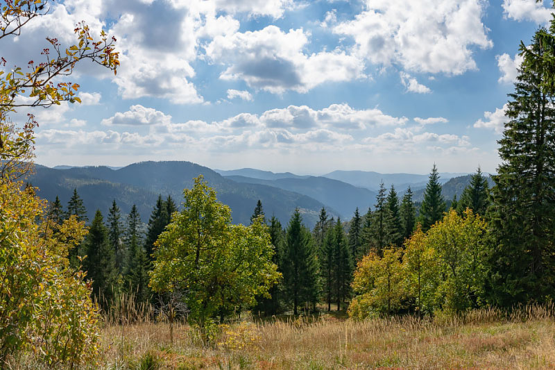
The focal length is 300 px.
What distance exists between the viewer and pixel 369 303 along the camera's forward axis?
28031 mm

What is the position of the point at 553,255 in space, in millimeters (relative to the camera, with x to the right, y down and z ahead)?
(17838, 4577, 19547)

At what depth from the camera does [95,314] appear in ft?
16.0

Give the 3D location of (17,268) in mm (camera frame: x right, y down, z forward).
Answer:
(-3506, 1133, 4078)

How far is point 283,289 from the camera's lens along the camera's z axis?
1642 inches

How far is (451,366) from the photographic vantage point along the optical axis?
6.07 metres

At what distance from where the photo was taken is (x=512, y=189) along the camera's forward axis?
791 inches

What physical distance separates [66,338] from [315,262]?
40685mm

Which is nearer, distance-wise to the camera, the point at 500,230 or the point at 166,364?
the point at 166,364

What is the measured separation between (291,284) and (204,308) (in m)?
27.2

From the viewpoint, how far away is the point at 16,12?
3.38 m

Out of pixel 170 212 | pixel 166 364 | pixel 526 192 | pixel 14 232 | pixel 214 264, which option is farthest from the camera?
pixel 170 212

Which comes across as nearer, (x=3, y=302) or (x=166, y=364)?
(x=3, y=302)

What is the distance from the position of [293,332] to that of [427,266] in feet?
63.4

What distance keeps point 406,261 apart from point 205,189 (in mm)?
17938

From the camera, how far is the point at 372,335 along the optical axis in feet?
30.7

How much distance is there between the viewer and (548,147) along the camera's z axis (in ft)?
63.1

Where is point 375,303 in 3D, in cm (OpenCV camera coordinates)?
(909, 1099, 2798)

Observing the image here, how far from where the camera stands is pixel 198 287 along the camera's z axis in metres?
16.7

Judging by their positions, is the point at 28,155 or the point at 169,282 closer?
the point at 28,155

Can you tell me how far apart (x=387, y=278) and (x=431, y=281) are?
3.55m

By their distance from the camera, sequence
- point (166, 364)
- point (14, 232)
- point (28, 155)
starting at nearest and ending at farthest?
point (14, 232) → point (166, 364) → point (28, 155)

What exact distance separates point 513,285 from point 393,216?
1021 inches
